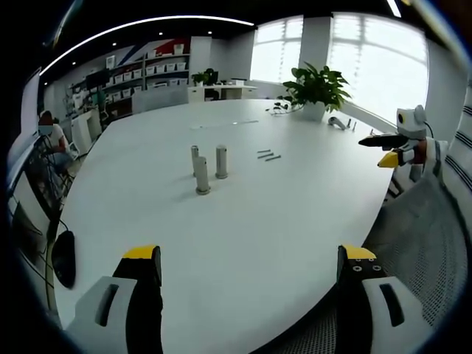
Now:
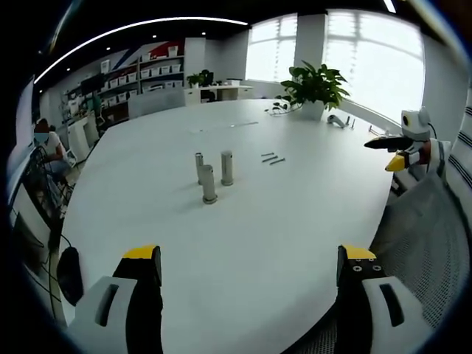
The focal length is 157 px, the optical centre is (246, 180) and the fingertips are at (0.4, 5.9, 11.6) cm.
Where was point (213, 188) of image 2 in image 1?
[206, 179]
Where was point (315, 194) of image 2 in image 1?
[310, 191]
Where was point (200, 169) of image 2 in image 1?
[195, 161]
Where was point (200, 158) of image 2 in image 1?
[196, 151]
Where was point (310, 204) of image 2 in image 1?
[304, 200]
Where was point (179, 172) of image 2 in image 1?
[176, 166]
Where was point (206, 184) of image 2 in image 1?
[199, 176]
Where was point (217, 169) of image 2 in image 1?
[212, 163]
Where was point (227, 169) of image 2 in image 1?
[221, 163]
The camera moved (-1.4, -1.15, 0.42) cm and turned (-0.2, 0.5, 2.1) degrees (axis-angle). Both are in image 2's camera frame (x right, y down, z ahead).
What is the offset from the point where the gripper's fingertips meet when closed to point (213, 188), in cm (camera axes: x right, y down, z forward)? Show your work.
In image 1: (206, 179)
Lens distortion: small
With the camera's turn undone = (206, 179) rotated by (0.2, -0.5, -2.1) degrees = (205, 180)
Parallax in x = 205 − 213 = -8 px, too small to triangulate
Estimated depth ≈ 24.9 cm
Right of the camera = (x − centre x) × depth ÷ focal length = (213 − 246) × 24.9 ÷ 157 = -5.2 cm
Down from the camera = (y − centre y) × depth ÷ focal length = (188 − 180) × 24.9 ÷ 157 = 1.3 cm
From the fingertips = (right, down, depth) − fingertips = (-5.2, 1.3, 24.9) − (0.4, 5.9, 11.6) = (-5.6, -4.6, 13.3) cm
Is that point where the fingertips would close? no
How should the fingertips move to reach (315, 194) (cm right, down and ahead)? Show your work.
In image 1: (310, 191)
Lens distortion: small
With the camera's turn undone = (310, 191) rotated by (0.2, -0.5, -2.1) degrees = (309, 188)
Parallax in x = 309 − 315 = -6 px, too small to triangulate
Estimated depth ≈ 29.3 cm
Right of the camera ≈ 13.9 cm
Down from the camera ≈ 2.9 cm
From the fingertips = (right, down, depth) − fingertips = (13.9, 2.9, 29.3) − (0.4, 5.9, 11.6) = (13.5, -3.0, 17.7) cm
Is that point where the fingertips would close? no
